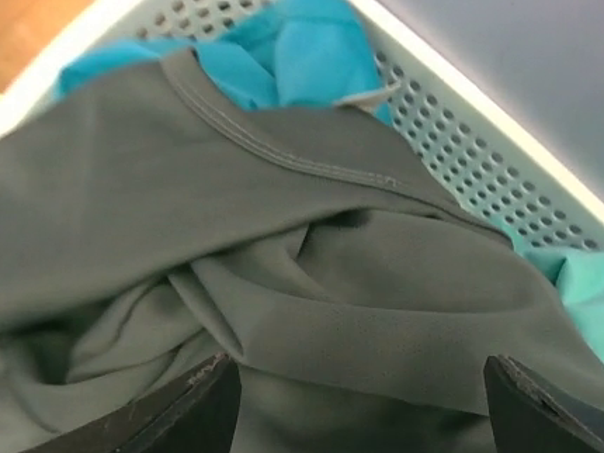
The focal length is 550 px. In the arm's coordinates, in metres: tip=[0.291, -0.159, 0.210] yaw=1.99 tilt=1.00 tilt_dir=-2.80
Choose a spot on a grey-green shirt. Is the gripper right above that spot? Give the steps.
Grey-green shirt: at (326, 335)
Spot straight below the gripper: (348, 367)
Offset right in the picture ≈ -0.007 m
Offset up in the picture ≈ 0.011 m
Picture right, in the arm's axes = (cos(yaw), sin(yaw)) = (cos(1.99), sin(1.99)) = (-0.407, 0.913)
Picture up, in the arm's axes = (-sin(yaw), cos(yaw)) = (-0.913, -0.407)
Move = offset right × picture right + offset up × picture up = -0.007 × (-0.407, 0.913) + 0.011 × (-0.913, -0.407) = (-0.007, -0.011) m
Goal = tip + move = (0.291, -0.159) + (-0.007, -0.011) = (0.284, -0.170) m
Length of the move = √((-0.007)² + (-0.011)²) = 0.013 m
Lined up (within 0.02 m)? 0.013 < 0.02, so yes
